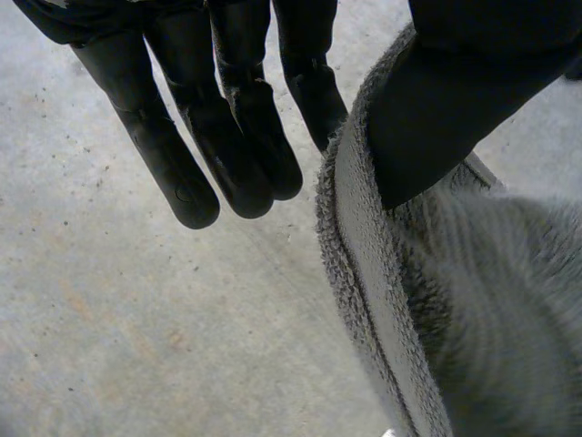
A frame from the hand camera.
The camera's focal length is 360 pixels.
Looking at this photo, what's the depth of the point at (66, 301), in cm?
69.6 centimeters
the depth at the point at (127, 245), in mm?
739 millimeters
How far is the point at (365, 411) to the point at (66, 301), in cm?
62.3 centimeters
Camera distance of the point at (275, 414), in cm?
67.7 centimeters
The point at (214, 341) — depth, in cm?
70.3 centimeters
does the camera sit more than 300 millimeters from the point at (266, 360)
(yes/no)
Yes
